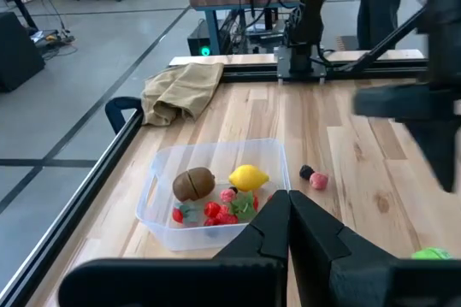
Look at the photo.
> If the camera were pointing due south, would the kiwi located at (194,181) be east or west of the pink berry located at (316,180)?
East.
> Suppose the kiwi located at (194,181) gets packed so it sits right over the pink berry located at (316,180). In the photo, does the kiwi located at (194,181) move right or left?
Right.
